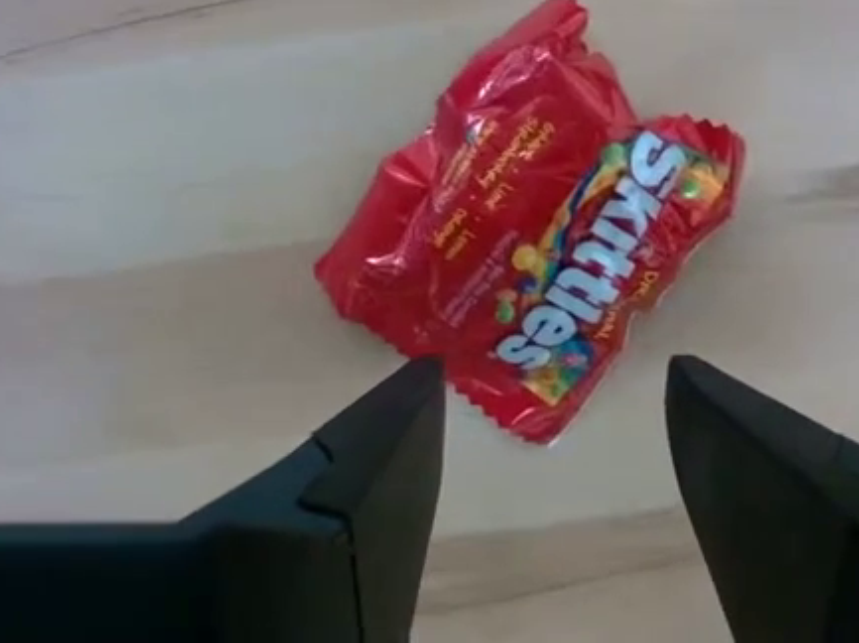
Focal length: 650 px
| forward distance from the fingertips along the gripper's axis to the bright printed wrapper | 3 centimeters |
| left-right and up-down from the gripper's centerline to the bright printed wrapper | 1 centimeter left, 2 centimeters up |
